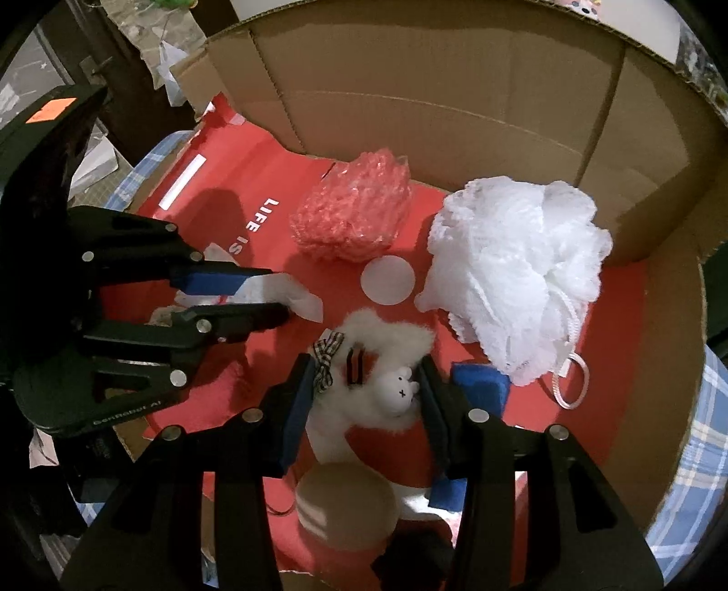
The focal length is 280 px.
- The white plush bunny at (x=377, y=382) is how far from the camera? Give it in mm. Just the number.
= 105
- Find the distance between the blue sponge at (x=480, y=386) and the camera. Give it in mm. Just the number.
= 119
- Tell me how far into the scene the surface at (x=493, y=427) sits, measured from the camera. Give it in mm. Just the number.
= 67
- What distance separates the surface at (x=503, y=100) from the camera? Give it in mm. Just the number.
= 99
